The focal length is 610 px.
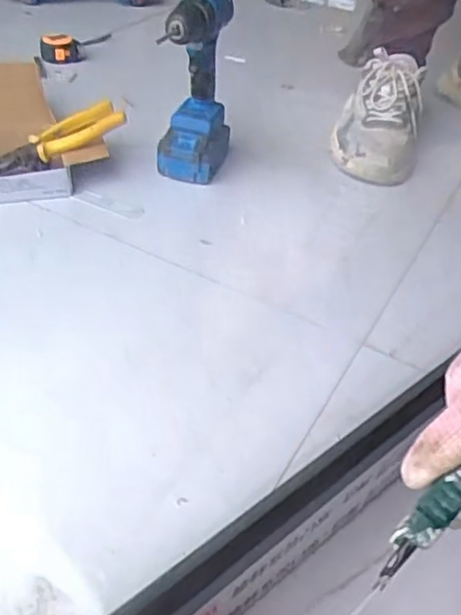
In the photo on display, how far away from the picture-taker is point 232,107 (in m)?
1.33

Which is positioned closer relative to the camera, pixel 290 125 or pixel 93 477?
pixel 93 477

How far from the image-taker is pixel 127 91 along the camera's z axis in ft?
3.78

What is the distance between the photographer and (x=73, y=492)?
465 millimetres

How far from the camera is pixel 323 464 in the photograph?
0.41 meters

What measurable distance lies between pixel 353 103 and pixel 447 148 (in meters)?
0.17

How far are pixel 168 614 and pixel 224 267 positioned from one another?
445 mm

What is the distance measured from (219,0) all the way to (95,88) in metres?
0.46

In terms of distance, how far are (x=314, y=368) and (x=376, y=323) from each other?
104 millimetres

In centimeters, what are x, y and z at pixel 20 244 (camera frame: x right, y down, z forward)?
(-25.3, -7.6, 71.9)

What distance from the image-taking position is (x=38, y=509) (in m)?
0.45

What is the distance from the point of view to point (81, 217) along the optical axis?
76.9 centimetres

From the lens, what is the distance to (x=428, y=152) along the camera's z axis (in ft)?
3.34

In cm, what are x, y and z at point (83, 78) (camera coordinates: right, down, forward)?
(-27.5, -42.7, 112.5)

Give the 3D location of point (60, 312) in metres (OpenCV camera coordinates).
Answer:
(-0.180, 0.005, 0.633)

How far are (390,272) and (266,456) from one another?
12.61 inches

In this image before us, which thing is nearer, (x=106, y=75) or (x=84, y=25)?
(x=106, y=75)

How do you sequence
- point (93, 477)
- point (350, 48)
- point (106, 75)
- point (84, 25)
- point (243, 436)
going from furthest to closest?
point (84, 25) > point (350, 48) > point (106, 75) > point (243, 436) > point (93, 477)

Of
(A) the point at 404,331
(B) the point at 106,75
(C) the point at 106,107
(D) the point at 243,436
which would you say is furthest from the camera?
(B) the point at 106,75

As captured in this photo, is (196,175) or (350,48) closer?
(196,175)

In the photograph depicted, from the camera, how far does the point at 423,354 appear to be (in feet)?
2.09

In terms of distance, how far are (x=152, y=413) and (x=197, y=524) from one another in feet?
0.37

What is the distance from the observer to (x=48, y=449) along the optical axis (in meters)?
0.49
